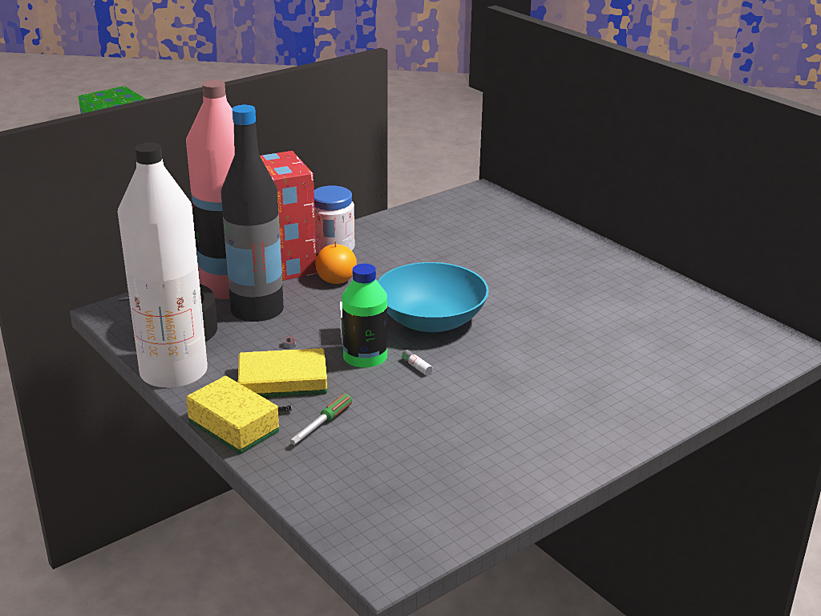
So how far away from us is the bottle at pixel (251, 227) in this picture, in m? Digits only. 1.49
For this image, is the camera closer to the screwdriver at pixel (325, 416) or not, when compared with the box at pixel (294, 213)? (Y/N) Y.
Please compute the straight-line distance between point (295, 301) and the box at pixel (294, 213). Use m. Digits only. 0.13
Depth estimate for the jar at pixel (333, 216), please. Use m. Digits only. 1.69
what's the gap in depth from point (710, 188) to point (151, 422)
Use m. Digits only. 0.56
